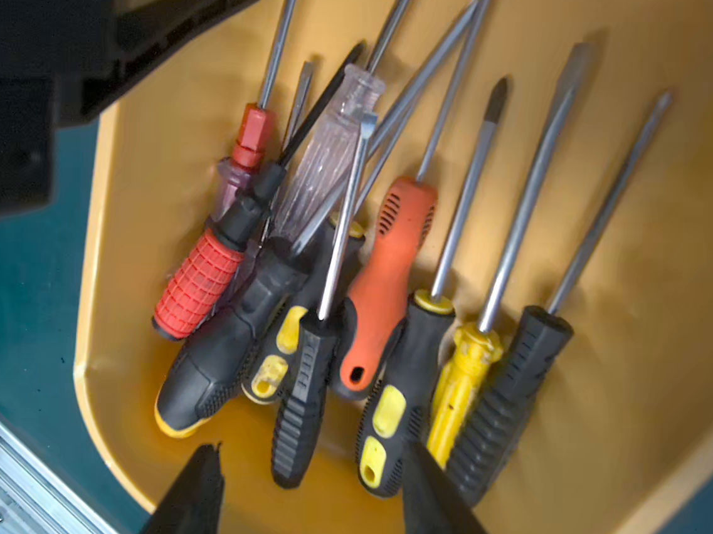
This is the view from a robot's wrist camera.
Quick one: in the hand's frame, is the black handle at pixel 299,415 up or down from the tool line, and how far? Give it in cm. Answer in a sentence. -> It's 4 cm down.
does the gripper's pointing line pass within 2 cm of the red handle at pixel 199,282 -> No.
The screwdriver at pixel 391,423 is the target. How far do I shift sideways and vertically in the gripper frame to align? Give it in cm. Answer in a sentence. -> Shift 3 cm right and 4 cm down.
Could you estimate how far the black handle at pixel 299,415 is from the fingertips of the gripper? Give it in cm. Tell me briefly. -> My estimate: 7 cm.
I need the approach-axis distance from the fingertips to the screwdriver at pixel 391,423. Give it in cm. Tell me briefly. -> Approximately 5 cm.
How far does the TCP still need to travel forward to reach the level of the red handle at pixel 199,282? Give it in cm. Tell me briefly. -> Close to 7 cm.
